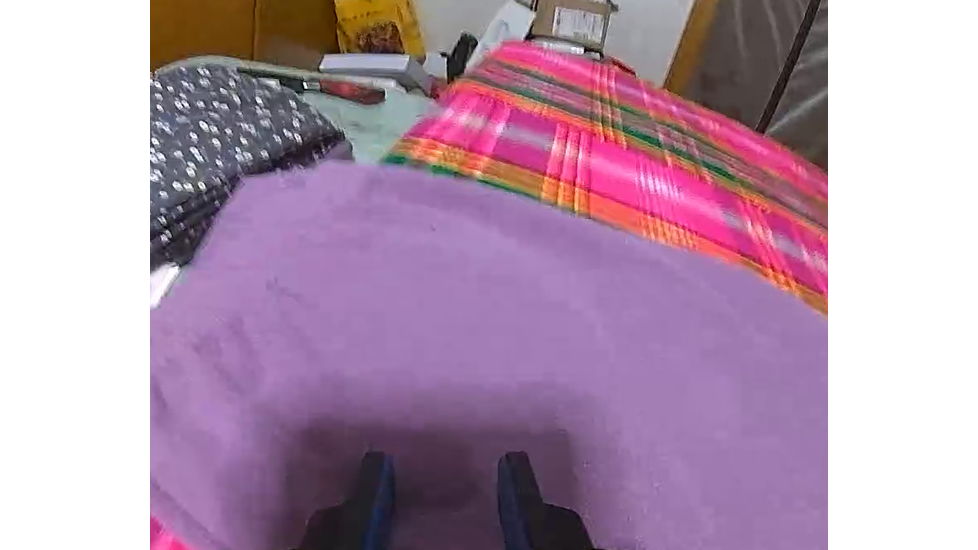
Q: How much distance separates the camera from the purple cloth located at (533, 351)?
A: 16.1 cm.
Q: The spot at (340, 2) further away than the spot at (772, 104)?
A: No
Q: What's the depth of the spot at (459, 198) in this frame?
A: That's 21.0 cm.
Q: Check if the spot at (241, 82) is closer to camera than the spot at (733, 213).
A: No
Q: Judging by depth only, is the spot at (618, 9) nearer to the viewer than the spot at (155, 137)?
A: No
